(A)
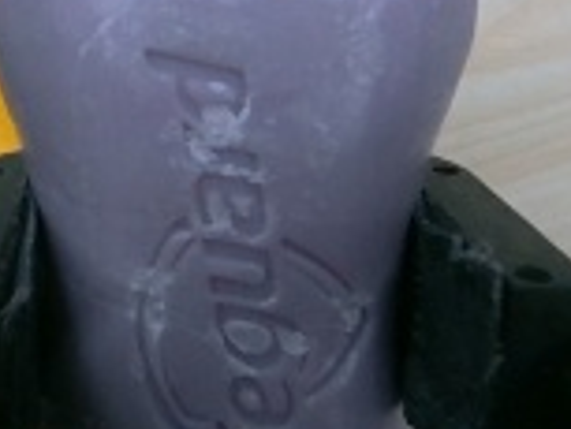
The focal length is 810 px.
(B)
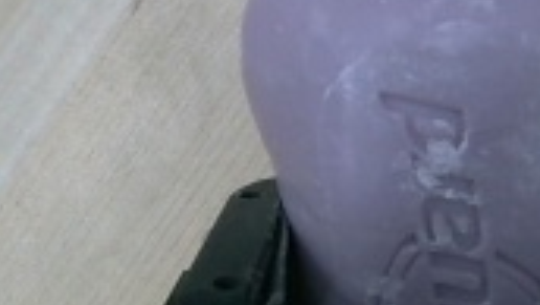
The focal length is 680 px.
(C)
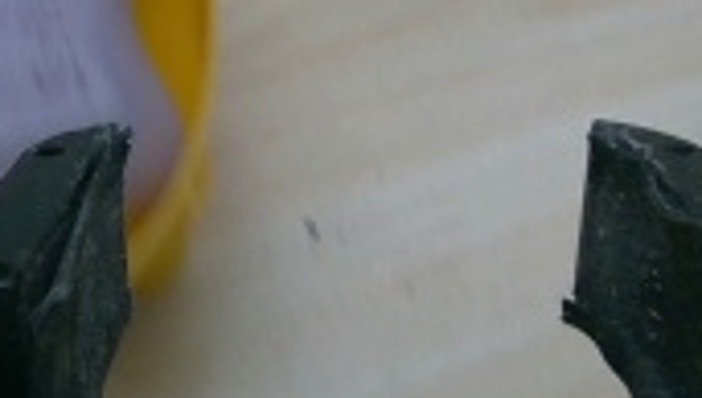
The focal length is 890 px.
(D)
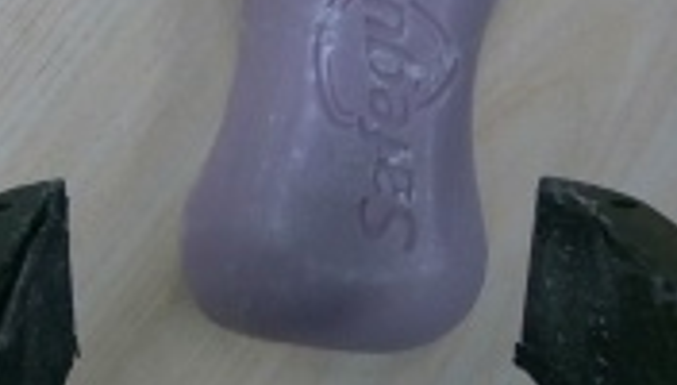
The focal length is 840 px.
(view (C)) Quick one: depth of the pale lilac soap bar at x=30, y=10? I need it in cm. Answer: 16.0 cm
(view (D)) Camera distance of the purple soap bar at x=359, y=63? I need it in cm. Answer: 12.9 cm
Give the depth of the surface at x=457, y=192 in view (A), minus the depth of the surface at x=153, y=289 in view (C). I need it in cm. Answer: -10.6 cm
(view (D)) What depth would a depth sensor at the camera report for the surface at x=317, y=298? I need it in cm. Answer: 13.1 cm
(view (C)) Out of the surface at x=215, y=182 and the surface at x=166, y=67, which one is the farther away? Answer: the surface at x=215, y=182
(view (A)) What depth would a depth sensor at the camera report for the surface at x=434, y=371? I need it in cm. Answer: 7.9 cm
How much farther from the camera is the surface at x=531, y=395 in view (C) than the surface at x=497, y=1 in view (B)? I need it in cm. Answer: 13.2 cm
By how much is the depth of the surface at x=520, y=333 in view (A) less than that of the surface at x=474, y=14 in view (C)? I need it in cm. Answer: 16.2 cm
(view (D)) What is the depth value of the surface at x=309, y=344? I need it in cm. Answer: 13.7 cm
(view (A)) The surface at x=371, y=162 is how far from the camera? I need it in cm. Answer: 6.8 cm
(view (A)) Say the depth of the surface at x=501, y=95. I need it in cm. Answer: 21.1 cm
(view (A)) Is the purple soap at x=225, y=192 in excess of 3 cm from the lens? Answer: yes
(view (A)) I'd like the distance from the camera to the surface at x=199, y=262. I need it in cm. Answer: 6.6 cm
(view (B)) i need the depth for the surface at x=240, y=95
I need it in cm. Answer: 15.1 cm
